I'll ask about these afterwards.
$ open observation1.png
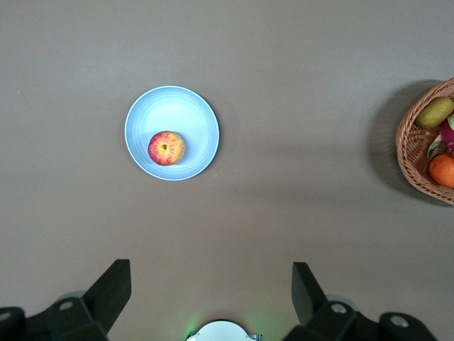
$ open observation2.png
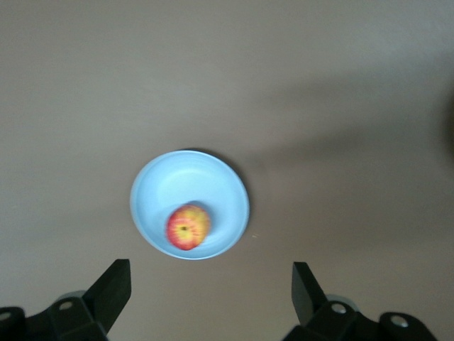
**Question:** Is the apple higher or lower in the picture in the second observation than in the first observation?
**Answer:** lower

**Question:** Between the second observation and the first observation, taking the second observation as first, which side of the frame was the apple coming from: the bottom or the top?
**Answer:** the bottom

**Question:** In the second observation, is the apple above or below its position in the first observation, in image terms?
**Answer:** below

